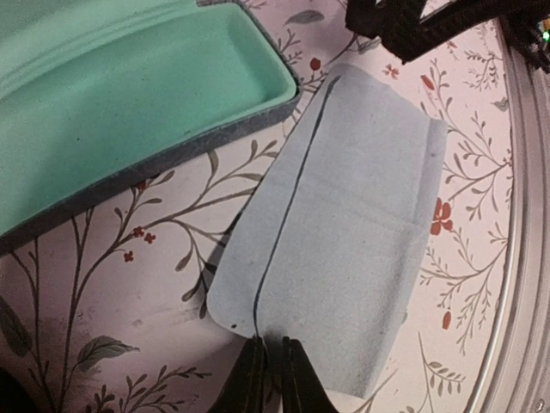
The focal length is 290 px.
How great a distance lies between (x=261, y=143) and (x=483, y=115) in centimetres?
14.7

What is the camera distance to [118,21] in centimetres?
9.5

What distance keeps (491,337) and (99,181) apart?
19.2 centimetres

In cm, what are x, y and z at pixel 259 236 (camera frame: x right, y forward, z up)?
(-0.5, 10.6, -1.2)

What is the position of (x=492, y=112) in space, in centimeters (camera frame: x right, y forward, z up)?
(14.8, 15.3, 6.1)

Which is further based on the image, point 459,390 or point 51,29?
point 459,390

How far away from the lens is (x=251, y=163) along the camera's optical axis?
11.2 cm

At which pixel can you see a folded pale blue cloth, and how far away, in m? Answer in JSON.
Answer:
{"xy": [344, 224], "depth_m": 0.113}

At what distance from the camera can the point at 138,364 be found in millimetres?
87

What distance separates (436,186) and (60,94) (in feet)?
0.58

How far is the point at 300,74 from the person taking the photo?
127mm

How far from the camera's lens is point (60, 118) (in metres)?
0.10

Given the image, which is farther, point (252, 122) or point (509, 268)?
point (509, 268)

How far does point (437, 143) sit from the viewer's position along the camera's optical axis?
12.9cm

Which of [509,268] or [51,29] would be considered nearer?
[51,29]

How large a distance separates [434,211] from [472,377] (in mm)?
91

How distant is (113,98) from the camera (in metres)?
0.11

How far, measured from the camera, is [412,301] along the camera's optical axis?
0.11m
